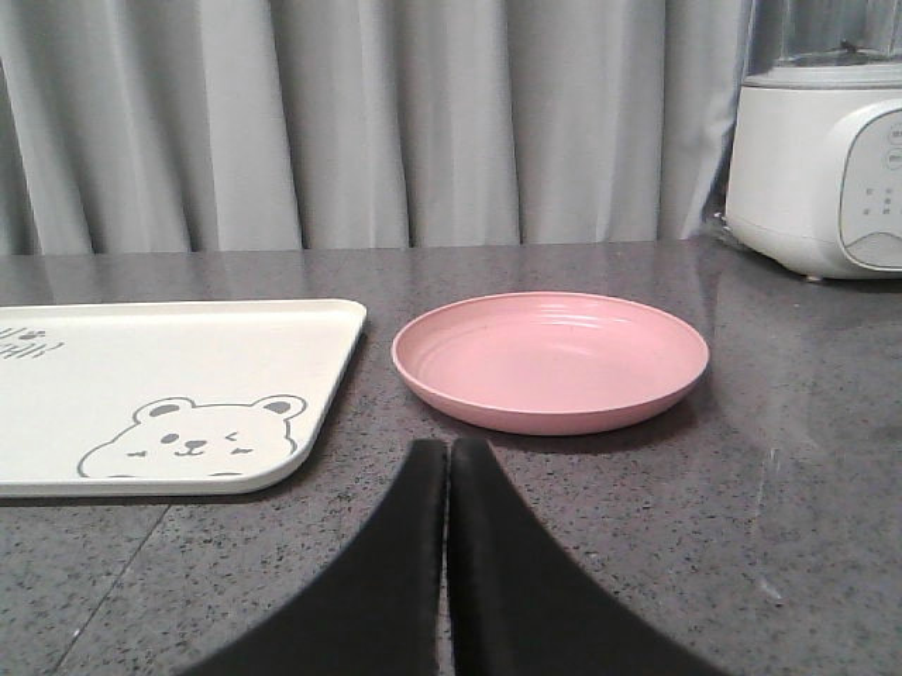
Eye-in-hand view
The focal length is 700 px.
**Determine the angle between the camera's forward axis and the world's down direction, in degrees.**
68 degrees

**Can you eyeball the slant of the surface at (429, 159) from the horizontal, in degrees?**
90 degrees

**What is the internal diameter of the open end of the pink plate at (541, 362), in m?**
0.192 m

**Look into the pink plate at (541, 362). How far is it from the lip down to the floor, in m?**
0.023 m

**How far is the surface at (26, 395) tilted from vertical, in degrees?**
90 degrees

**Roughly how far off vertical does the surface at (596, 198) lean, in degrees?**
2 degrees

